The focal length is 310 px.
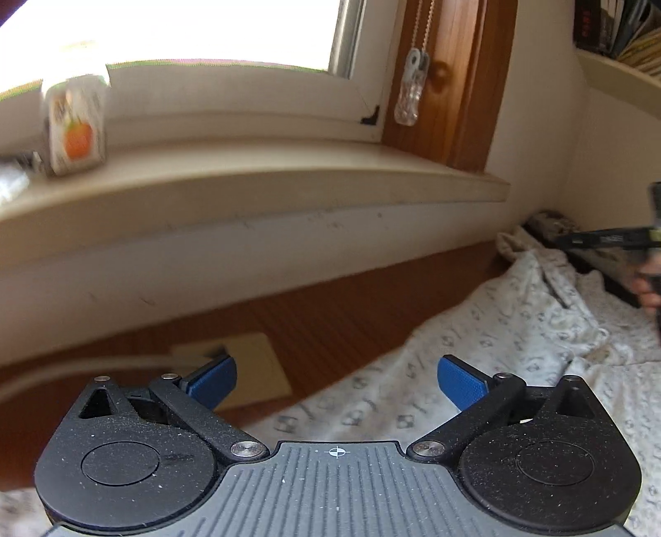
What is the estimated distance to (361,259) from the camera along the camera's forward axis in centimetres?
30.2

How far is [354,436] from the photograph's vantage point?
14.2 centimetres

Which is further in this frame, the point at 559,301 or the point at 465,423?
the point at 559,301

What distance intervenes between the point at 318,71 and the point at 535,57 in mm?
352

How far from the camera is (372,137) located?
34.9 centimetres

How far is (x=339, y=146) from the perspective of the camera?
0.28 meters

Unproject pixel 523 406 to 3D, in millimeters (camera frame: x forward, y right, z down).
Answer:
(79, 62, 44)

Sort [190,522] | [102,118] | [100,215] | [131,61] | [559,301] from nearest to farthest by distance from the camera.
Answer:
[190,522], [100,215], [102,118], [131,61], [559,301]

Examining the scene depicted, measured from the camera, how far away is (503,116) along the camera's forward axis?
33.5cm

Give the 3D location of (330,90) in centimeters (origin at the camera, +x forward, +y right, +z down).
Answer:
(29.5, -0.1, -19.0)

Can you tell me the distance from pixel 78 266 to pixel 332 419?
176 millimetres

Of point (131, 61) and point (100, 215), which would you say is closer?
point (100, 215)

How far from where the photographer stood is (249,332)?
0.21 m

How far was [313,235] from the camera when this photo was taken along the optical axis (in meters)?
0.25

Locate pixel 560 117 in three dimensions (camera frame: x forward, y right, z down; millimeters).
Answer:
(455, 472, -321)

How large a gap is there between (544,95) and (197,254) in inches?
22.48

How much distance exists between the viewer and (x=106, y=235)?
11.7 centimetres

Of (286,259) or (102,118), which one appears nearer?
(102,118)

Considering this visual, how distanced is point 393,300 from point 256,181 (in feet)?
0.56

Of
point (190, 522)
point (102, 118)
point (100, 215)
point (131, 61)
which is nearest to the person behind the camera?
point (190, 522)

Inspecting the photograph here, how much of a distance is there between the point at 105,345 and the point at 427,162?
322 millimetres

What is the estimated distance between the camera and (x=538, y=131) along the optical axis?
0.42m

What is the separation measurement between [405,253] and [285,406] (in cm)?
22.7
